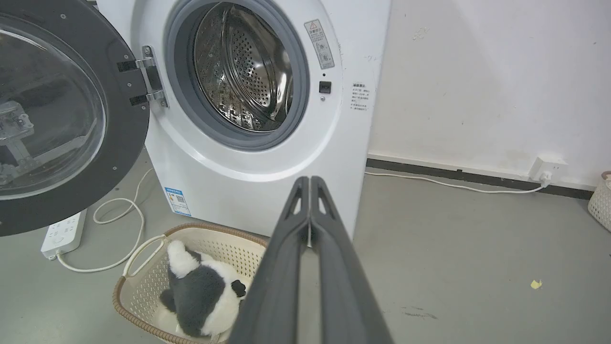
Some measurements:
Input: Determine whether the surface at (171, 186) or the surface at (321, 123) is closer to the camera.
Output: The surface at (321, 123), it seems.
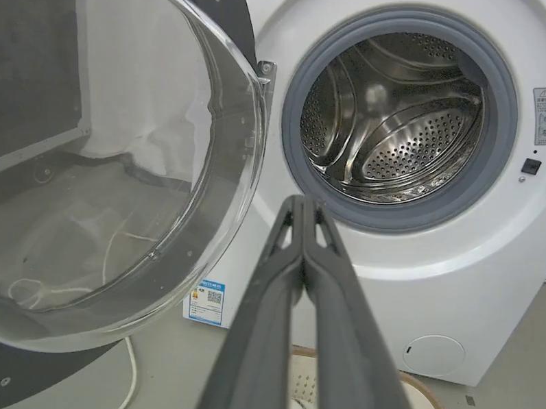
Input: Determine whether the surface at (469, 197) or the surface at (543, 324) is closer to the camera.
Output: The surface at (469, 197), it seems.
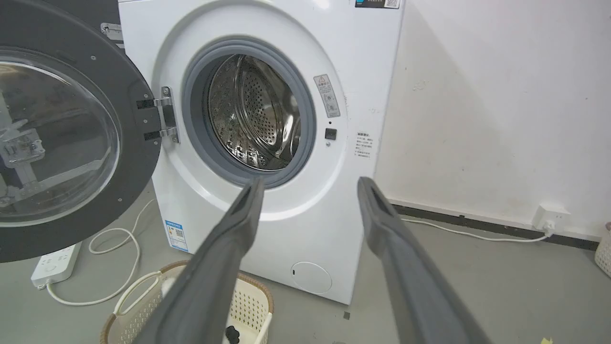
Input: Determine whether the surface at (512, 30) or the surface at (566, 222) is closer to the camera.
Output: The surface at (512, 30), it seems.
